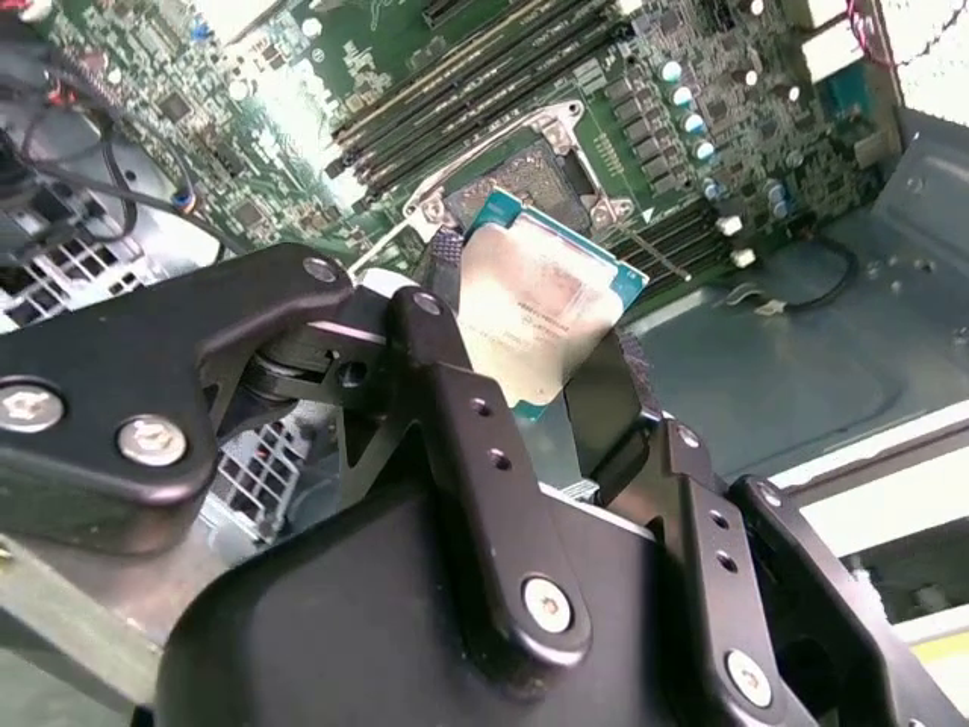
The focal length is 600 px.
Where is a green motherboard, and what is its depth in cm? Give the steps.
Position in the image: (335, 124)
Opposite edges: (170, 142), (881, 142)
Span in the image = 881 - 170 = 711 px
True span ≈ 33.3 cm
Depth = focal length × true span / span in the image = 600 × 33.3 / 711 = 28.1 cm
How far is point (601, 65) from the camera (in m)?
0.272
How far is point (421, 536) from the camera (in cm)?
7.1
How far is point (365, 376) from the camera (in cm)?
10.6
